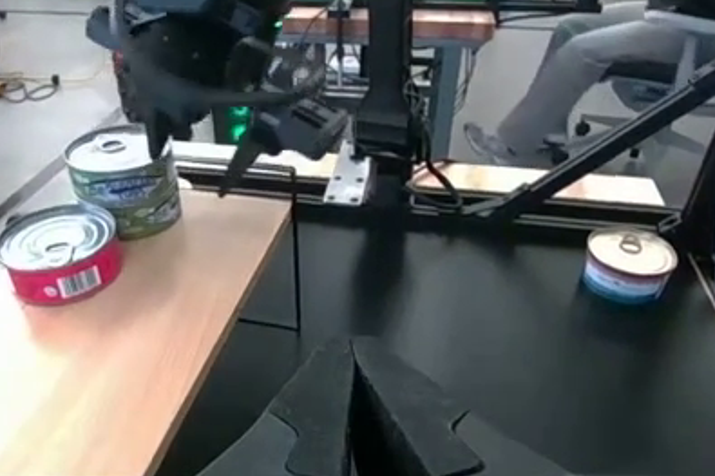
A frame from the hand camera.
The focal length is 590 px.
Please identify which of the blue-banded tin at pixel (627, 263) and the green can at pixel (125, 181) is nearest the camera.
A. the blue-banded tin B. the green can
B
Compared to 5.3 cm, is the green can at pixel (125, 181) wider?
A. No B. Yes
B
